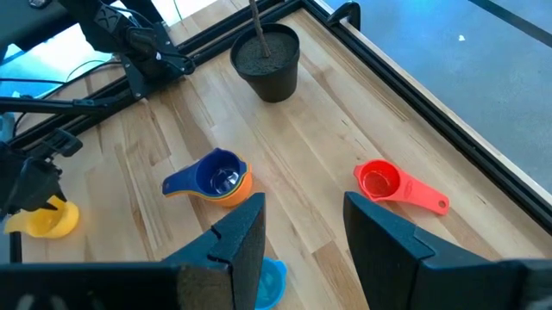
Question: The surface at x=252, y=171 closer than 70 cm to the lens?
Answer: Yes

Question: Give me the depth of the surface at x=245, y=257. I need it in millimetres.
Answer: 69 mm

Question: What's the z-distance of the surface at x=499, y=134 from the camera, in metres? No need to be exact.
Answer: 1.30 m

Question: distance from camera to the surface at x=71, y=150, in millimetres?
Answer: 426 mm

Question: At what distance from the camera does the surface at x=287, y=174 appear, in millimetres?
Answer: 467 mm

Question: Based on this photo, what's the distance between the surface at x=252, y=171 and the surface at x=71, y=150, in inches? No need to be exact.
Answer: 11 in

